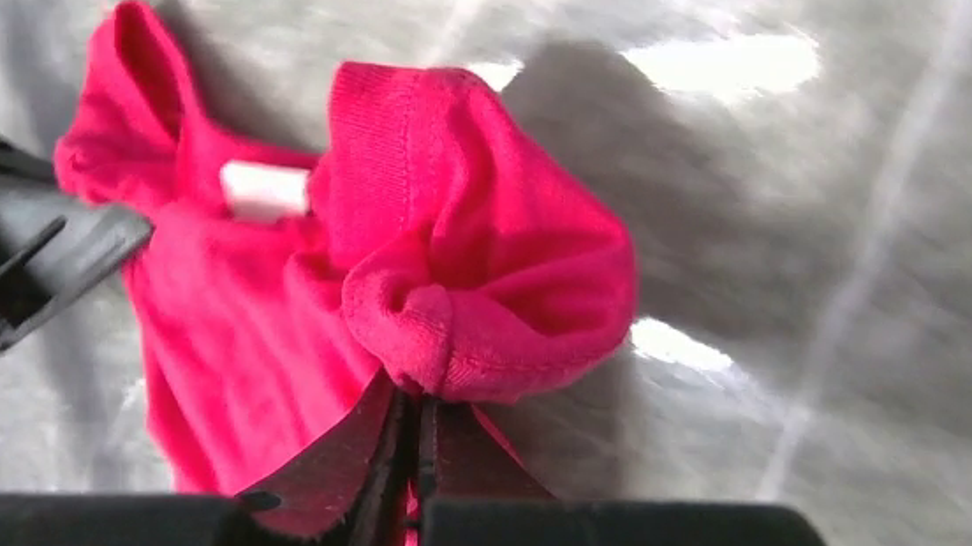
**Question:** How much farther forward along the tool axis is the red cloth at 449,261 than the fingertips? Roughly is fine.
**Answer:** approximately 0.01 m

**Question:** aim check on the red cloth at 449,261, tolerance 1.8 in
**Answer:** yes

